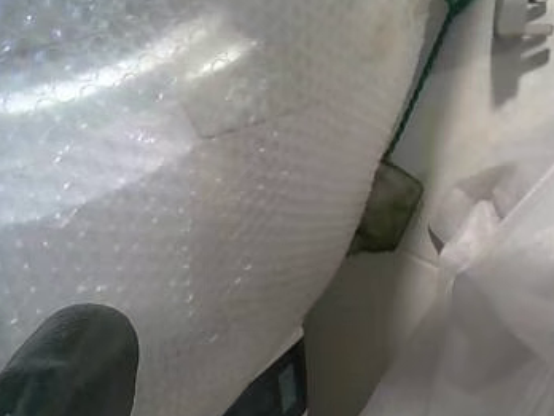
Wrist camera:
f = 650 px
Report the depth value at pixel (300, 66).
315mm
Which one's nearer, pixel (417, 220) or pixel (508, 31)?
pixel (508, 31)
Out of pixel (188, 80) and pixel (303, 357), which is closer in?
pixel (188, 80)
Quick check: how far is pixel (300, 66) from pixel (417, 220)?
308mm
